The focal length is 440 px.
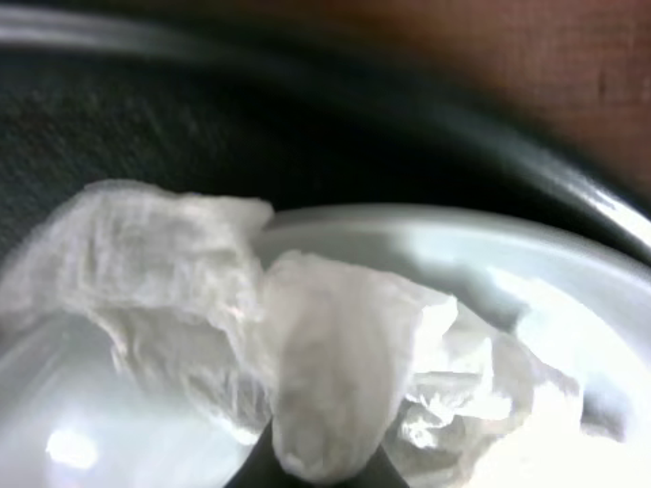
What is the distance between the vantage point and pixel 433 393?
0.096 metres

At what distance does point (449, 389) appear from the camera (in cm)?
9.6

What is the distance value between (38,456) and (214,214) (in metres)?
0.073

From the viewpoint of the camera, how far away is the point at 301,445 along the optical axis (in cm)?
6.5

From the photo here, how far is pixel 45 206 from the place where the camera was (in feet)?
0.270

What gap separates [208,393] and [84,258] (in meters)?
0.037

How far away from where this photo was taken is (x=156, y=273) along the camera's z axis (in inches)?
3.32

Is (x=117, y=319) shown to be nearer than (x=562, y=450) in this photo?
Yes

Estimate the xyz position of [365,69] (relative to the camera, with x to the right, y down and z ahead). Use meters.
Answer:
(0.007, -0.029, 0.073)

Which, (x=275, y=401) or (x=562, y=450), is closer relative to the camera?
(x=275, y=401)

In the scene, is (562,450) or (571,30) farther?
(562,450)

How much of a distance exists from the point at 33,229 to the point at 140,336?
0.029 meters

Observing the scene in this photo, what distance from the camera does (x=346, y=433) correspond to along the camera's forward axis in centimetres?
7.0

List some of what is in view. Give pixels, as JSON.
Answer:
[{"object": "crumpled white napkin", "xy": [337, 354]}]

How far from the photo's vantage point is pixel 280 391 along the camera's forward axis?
0.077 metres

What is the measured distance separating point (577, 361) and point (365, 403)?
0.175ft

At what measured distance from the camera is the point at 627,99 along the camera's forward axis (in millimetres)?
78

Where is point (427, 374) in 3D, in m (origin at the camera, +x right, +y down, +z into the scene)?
(0.022, 0.028, 0.095)
